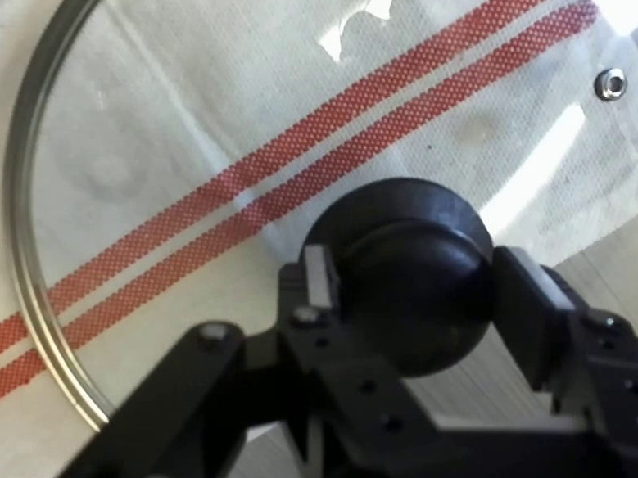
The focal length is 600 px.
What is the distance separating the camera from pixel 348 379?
9.9 centimetres

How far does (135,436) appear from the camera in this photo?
3.56 inches

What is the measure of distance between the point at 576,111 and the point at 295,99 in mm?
96

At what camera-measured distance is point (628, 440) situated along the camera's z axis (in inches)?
3.47

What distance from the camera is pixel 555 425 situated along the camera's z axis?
0.102m

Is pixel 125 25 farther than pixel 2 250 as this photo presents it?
No

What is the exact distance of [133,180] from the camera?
204 millimetres

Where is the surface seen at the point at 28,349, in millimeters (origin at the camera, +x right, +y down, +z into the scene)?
(-109, 41, 223)

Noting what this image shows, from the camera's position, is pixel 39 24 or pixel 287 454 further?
pixel 287 454

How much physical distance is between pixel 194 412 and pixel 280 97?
126mm

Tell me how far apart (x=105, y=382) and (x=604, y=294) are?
0.191 meters

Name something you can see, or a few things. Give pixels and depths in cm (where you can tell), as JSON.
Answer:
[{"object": "black knob", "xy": [415, 299], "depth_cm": 16.9}, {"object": "clear-glass lid", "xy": [169, 127]}]

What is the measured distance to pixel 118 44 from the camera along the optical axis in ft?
0.621

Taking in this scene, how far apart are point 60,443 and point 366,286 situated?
150 mm

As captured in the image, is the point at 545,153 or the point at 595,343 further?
the point at 545,153

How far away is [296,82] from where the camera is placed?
196 mm

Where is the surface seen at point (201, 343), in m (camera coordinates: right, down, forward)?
(-0.022, 0.020, 0.113)

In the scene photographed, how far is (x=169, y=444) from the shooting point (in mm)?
89
